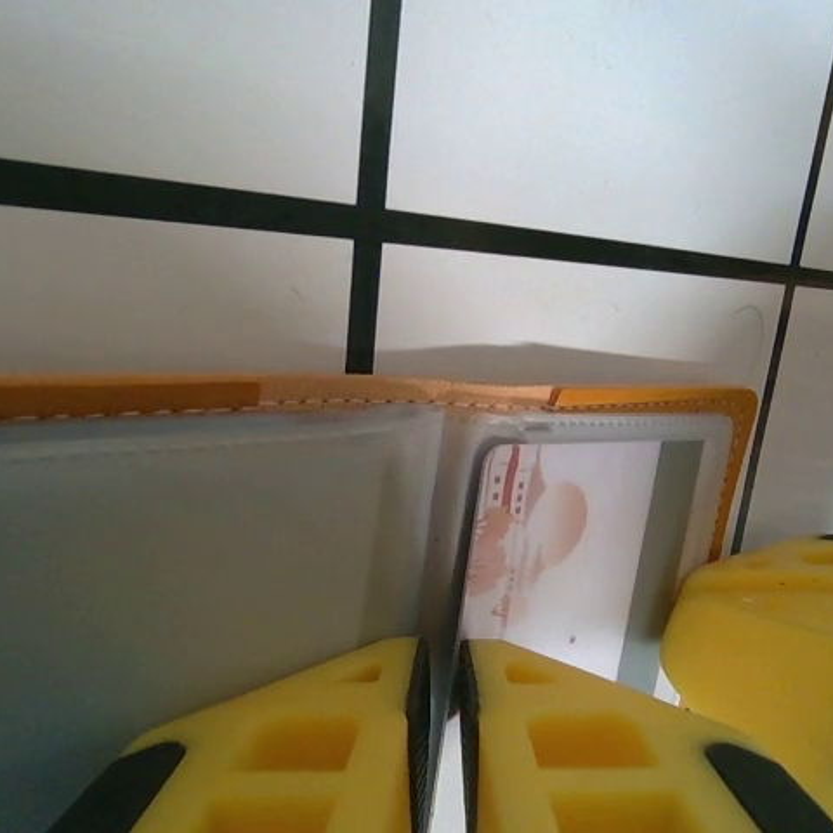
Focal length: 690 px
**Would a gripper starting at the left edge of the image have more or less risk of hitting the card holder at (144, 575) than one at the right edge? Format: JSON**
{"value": "more"}

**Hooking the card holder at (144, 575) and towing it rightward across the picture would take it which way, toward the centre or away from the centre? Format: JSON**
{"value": "toward the centre"}

